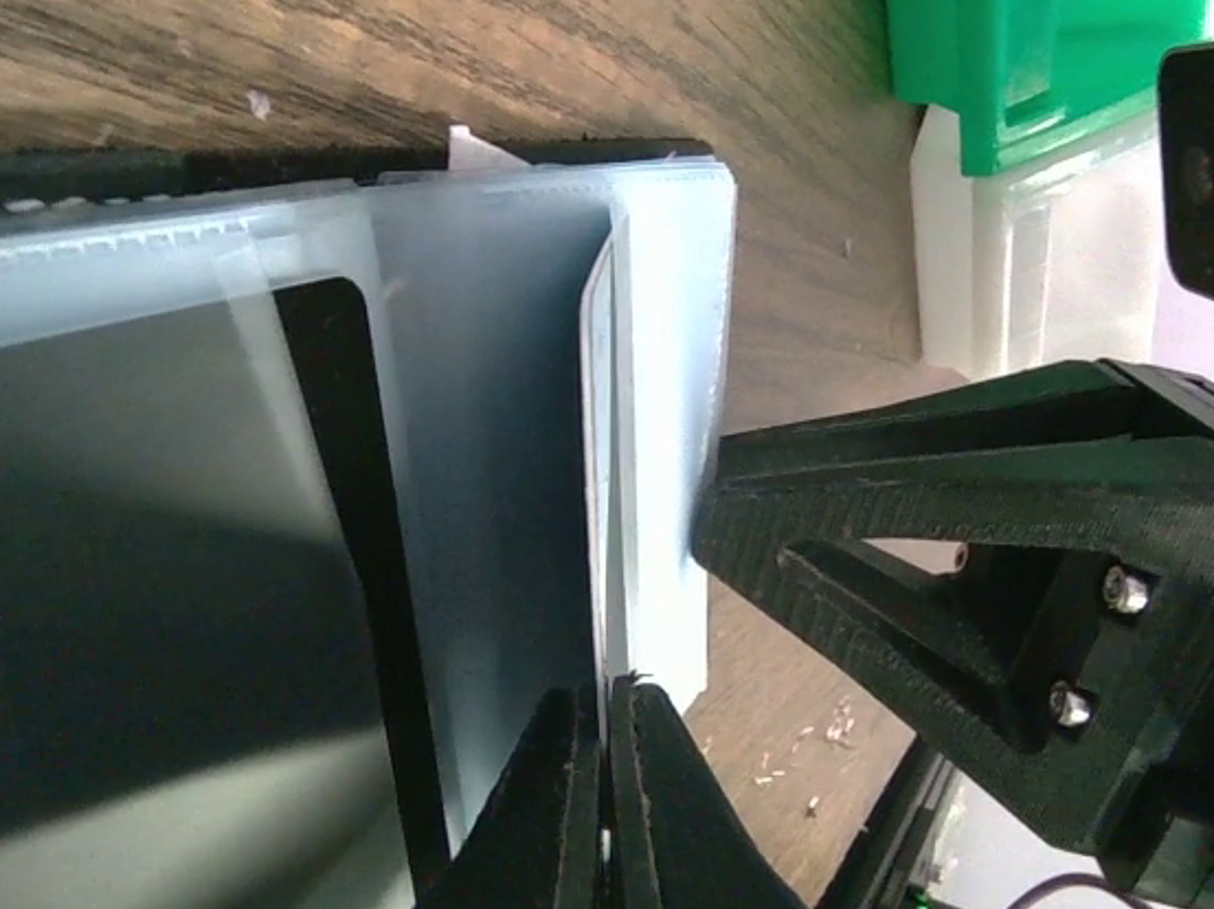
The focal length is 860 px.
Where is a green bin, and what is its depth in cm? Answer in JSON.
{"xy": [1041, 5], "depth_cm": 21.4}
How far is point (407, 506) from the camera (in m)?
0.092
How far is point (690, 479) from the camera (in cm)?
14.6
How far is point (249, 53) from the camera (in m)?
0.075
